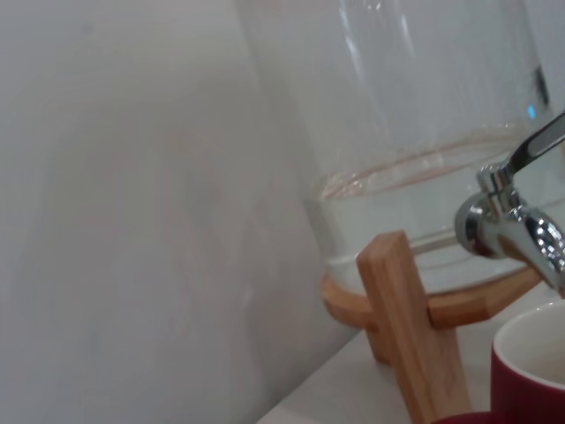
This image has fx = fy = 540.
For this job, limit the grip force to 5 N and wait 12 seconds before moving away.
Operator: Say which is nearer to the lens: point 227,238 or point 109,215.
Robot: Point 109,215.
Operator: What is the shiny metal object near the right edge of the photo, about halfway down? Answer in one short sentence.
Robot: It is a silver-coloured faucet.
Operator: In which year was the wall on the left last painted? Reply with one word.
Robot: Unknown
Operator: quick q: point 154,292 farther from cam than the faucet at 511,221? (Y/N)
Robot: Y.
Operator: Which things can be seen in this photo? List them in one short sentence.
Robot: A clear container, a metal faucet, a wooden stand and a red cup with a white inside are in view, against a pale wall.
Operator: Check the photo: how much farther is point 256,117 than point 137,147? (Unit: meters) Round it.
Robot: 0.08 m.
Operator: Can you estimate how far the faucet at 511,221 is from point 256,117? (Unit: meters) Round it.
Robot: 0.26 m.
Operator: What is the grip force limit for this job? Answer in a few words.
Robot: 5 N
